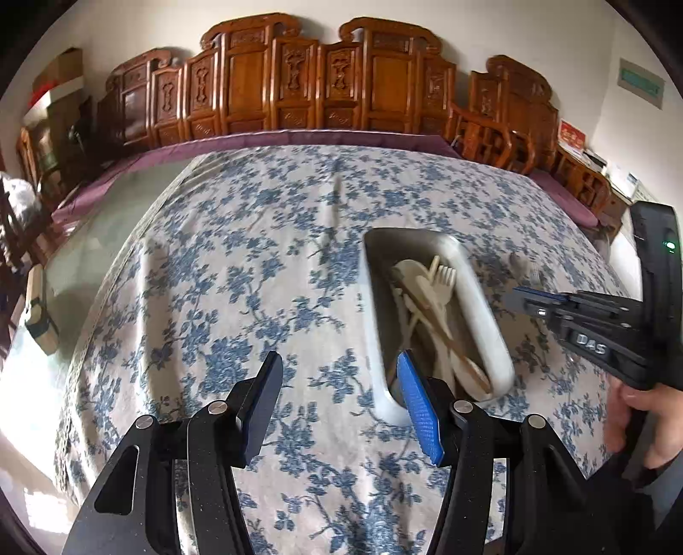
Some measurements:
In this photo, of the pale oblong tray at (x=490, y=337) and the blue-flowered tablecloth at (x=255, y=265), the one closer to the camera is the pale oblong tray.
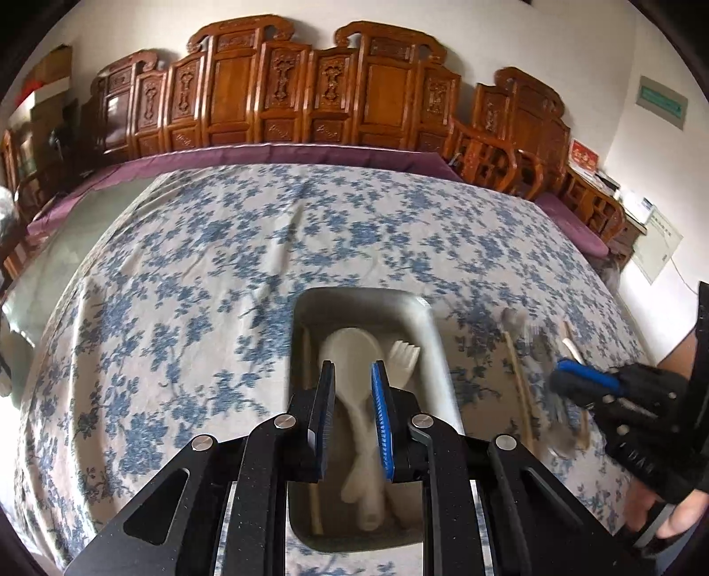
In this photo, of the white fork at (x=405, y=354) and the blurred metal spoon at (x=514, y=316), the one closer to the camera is the white fork.
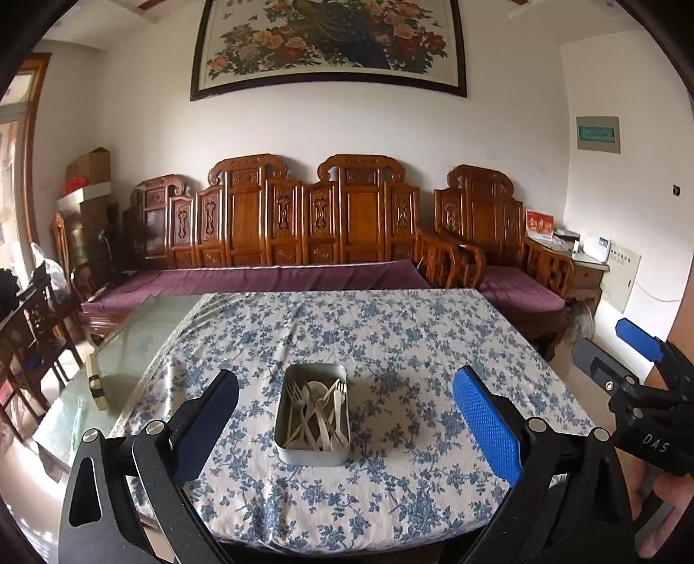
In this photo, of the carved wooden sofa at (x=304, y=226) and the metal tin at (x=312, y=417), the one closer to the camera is the metal tin.
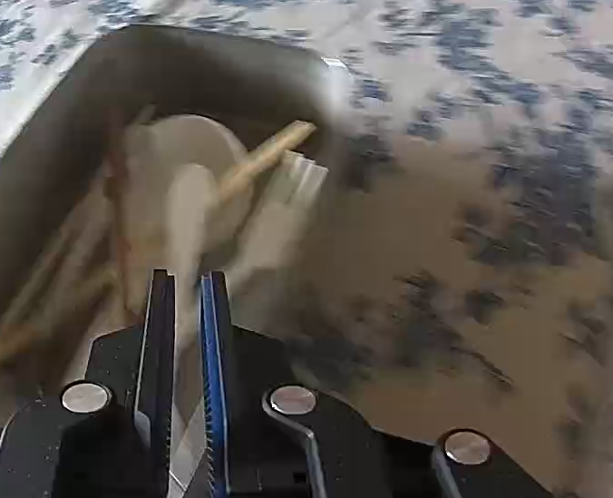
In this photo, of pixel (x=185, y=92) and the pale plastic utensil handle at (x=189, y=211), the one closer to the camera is the pale plastic utensil handle at (x=189, y=211).
